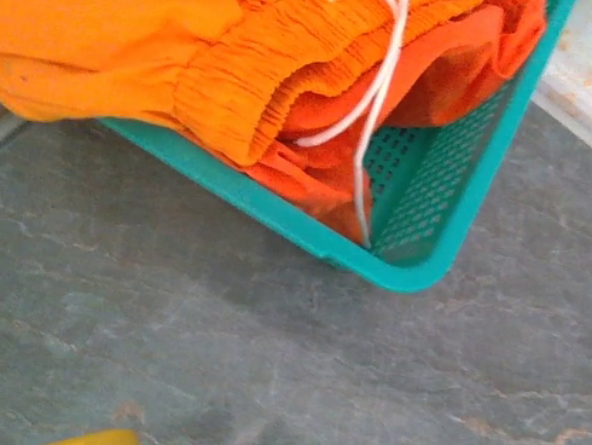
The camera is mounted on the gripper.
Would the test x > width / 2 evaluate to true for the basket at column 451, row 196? Yes
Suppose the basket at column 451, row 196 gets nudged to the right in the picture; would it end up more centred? No
